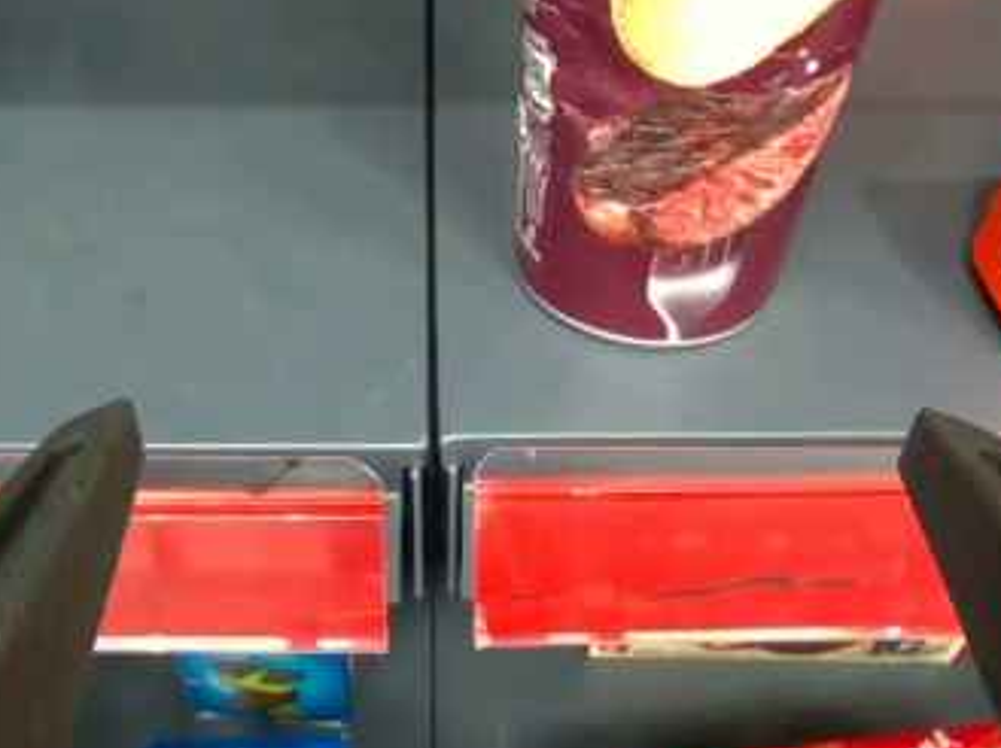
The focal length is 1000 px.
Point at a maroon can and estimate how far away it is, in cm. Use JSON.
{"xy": [695, 16], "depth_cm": 17.7}
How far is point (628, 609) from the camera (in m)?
0.224
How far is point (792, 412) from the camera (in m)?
0.225
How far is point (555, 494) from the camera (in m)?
0.215
